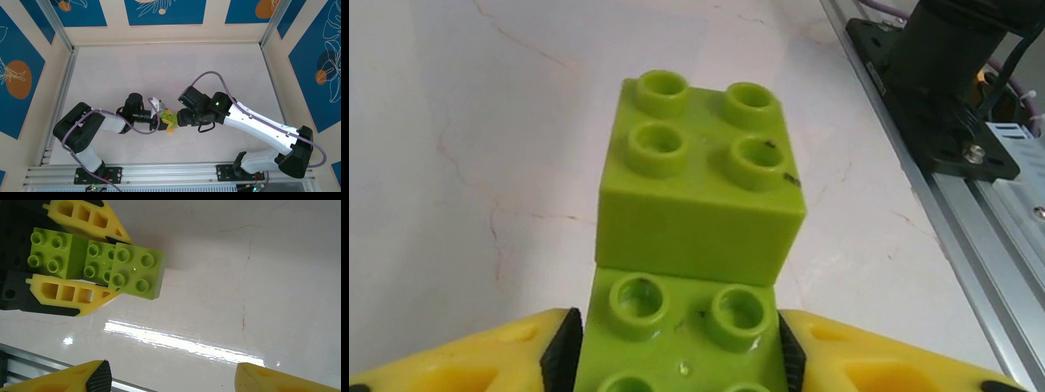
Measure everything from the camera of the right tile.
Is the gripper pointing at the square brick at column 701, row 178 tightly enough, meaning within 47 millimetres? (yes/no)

Yes

